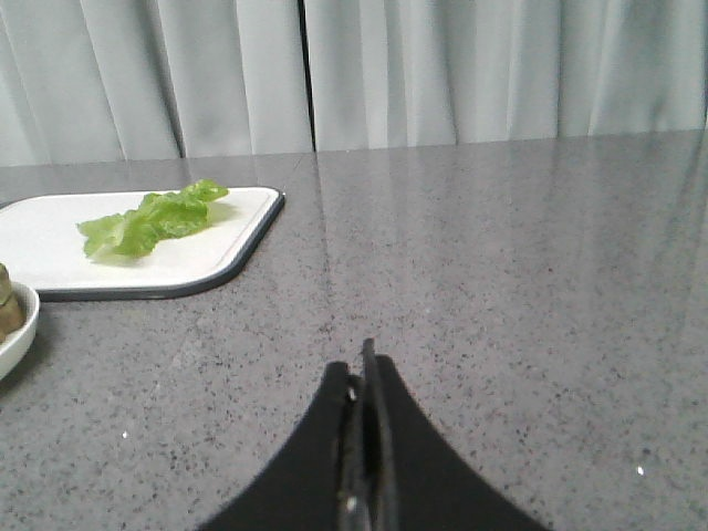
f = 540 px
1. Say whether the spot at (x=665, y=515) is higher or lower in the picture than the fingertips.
Lower.
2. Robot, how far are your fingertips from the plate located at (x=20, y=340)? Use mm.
268 millimeters.
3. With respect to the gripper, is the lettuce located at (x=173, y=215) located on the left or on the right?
Left.
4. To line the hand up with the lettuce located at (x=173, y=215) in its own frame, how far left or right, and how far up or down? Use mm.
165 millimeters left, 70 millimeters down.
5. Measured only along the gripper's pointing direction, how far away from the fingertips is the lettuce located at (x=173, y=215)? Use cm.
Approximately 37.3 centimeters.
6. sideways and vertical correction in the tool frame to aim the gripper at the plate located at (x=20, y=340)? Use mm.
189 millimeters left, 83 millimeters down.
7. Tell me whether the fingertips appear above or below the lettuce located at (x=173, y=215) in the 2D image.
Below.
